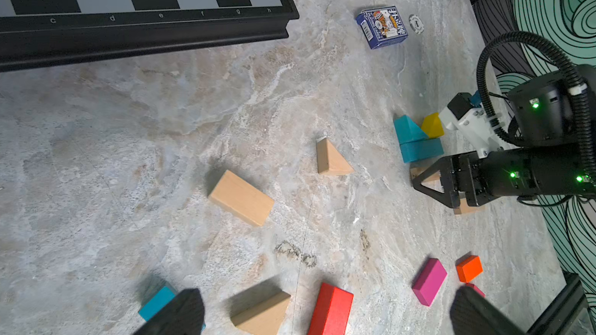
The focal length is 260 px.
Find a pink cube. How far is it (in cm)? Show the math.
Position in the image: (429, 281)
Edges: (419, 300), (440, 262)
Size in the image = √((440 - 419)² + (300 - 262)²) = 43 px
Physical size ≈ 6.1 cm
Depth = focal length · physical size / size in the image = 260 · 6.1 / 43 = 36.9 cm
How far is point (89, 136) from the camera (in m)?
0.233
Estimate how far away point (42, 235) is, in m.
0.205
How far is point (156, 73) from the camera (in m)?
0.271
